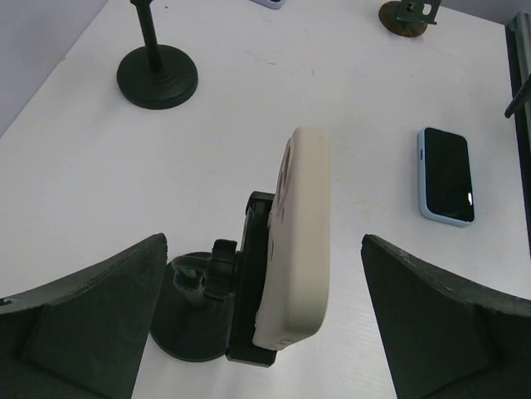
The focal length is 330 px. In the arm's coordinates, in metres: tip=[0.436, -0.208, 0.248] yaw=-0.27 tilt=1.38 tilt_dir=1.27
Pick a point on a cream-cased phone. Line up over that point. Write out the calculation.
Cream-cased phone: at (299, 249)
Going straight down, the gripper lands at: (263, 242)
Offset right in the picture ≈ 0.006 m
Offset up in the picture ≈ -0.020 m
Picture right, in the arm's axes = (cos(yaw), sin(yaw)) = (cos(-0.27), sin(-0.27)) = (0.964, -0.267)
Picture up, in the arm's axes = (-sin(yaw), cos(yaw)) = (0.267, 0.964)
Move = offset right * picture right + offset up * picture up = 0.006 * (0.964, -0.267) + (-0.020) * (0.267, 0.964) = (0.000, -0.021) m
Target = tip + move = (0.436, -0.208) + (0.000, -0.021) = (0.436, -0.229) m
Distance to move = sqrt(0.000^2 + (-0.021)^2) = 0.021 m
Lined up already (within 0.02 m)? 0.021 >= 0.02, so no
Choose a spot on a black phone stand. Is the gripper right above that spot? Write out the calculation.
Black phone stand: at (186, 324)
Going straight down, the gripper lands at: (263, 242)
Offset right in the picture ≈ -0.050 m
Offset up in the picture ≈ -0.008 m
Picture right, in the arm's axes = (cos(yaw), sin(yaw)) = (cos(-0.27), sin(-0.27)) = (0.964, -0.267)
Picture up, in the arm's axes = (-sin(yaw), cos(yaw)) = (0.267, 0.964)
Move = offset right * picture right + offset up * picture up = -0.050 * (0.964, -0.267) + (-0.008) * (0.267, 0.964) = (-0.050, 0.006) m
Target = tip + move = (0.436, -0.208) + (-0.050, 0.006) = (0.386, -0.202) m
Distance to move = sqrt((-0.050)^2 + 0.006^2) = 0.050 m
Lined up (within 0.02 m)? 0.050 >= 0.02, so no
